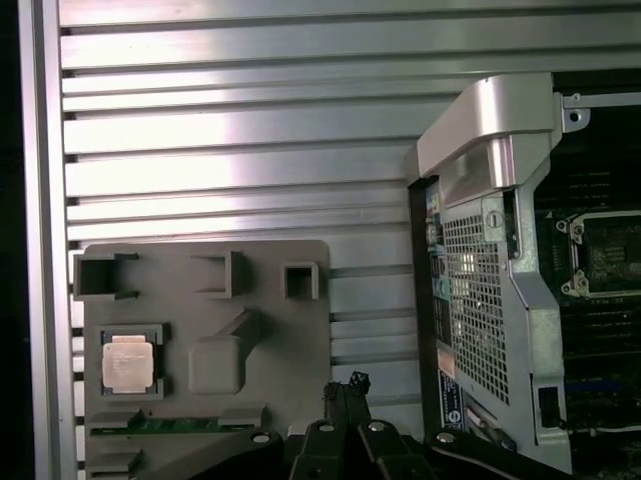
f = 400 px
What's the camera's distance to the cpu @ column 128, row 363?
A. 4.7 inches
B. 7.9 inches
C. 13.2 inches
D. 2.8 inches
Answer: C
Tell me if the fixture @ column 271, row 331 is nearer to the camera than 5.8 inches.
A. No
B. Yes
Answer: A
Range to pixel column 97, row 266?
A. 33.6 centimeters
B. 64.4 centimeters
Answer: A
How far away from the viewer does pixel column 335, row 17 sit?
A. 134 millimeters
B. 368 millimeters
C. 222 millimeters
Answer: B
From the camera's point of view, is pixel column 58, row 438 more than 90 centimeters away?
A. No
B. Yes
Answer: A
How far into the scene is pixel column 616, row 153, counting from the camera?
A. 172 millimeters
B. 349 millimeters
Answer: B
